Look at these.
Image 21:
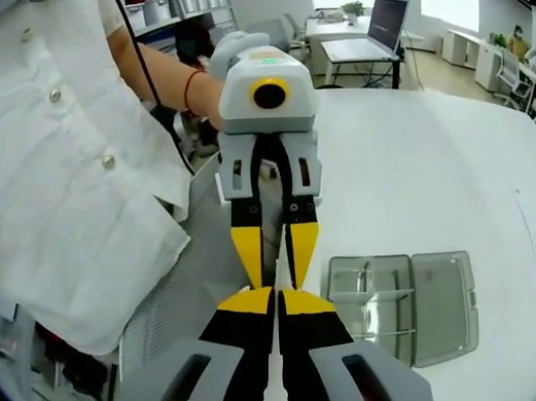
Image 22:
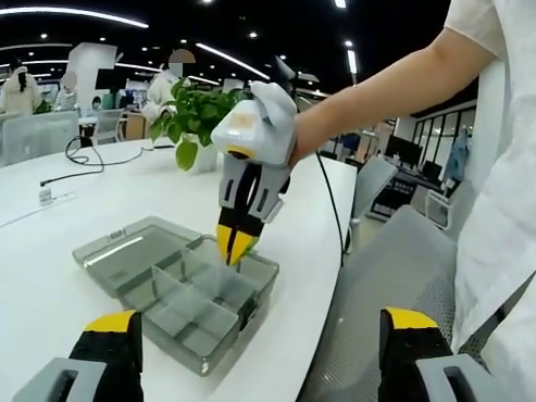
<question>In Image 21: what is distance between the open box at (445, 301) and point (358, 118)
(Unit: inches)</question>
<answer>Roughly 19.6 in.</answer>
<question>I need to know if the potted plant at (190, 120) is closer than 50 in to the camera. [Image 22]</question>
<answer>yes</answer>
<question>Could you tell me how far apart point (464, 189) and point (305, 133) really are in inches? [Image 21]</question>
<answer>16.2 in or so.</answer>
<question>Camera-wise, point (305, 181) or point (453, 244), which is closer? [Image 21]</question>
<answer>It looks like point (305, 181) is nearer.</answer>
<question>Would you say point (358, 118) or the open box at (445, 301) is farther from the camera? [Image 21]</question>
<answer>Point (358, 118) is farther.</answer>
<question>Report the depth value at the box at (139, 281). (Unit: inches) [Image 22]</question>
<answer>Looks like 8.3 in.</answer>
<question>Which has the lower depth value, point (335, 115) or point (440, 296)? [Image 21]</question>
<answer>Point (440, 296), I think.</answer>
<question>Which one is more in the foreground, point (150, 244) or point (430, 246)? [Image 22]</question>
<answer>That would be point (430, 246).</answer>
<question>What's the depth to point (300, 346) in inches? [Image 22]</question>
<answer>I'd say 8.6 in.</answer>
